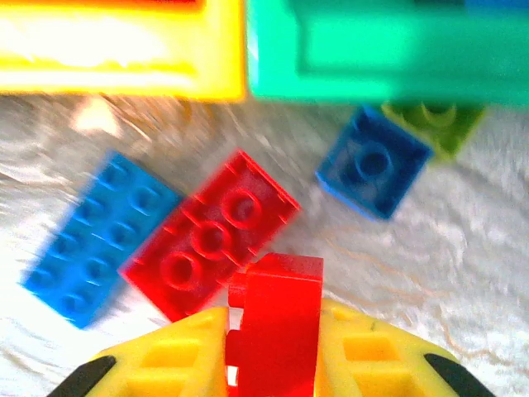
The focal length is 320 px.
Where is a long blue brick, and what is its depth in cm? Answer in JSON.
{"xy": [99, 236], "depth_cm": 12.2}
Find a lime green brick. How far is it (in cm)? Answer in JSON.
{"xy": [434, 125], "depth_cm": 11.9}
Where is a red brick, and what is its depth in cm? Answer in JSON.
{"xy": [211, 231], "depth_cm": 12.2}
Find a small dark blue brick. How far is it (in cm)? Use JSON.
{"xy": [373, 163], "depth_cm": 12.2}
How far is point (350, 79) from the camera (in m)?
0.10
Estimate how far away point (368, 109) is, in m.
0.12
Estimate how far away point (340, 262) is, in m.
0.14
